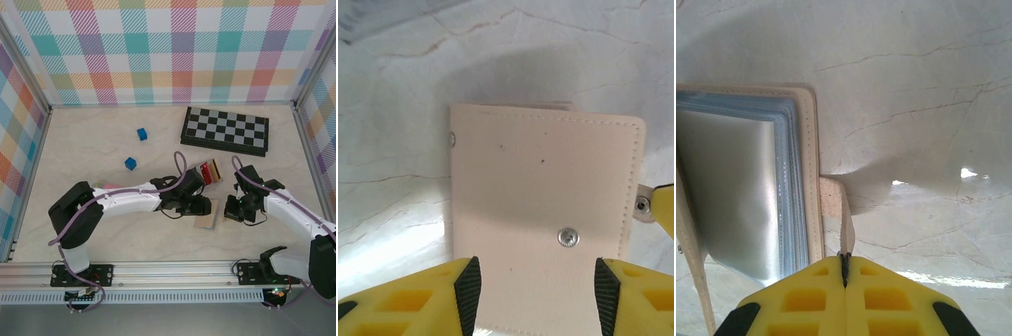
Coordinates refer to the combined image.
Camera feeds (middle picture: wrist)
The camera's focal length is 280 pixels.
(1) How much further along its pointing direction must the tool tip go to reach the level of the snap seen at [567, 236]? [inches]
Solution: 1.1 in
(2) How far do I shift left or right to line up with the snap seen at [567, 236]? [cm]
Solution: 1.4 cm to the right
